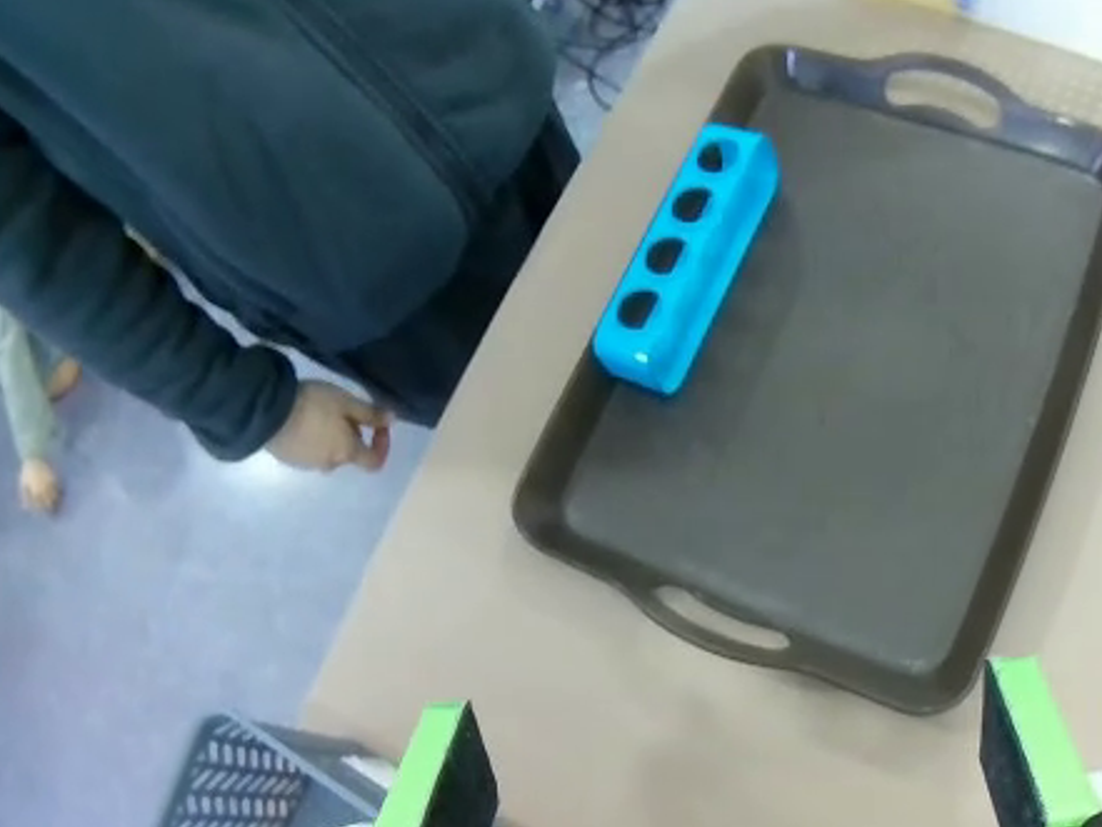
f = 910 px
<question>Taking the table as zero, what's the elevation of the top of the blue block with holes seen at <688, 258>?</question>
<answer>Around 0.063 m.</answer>
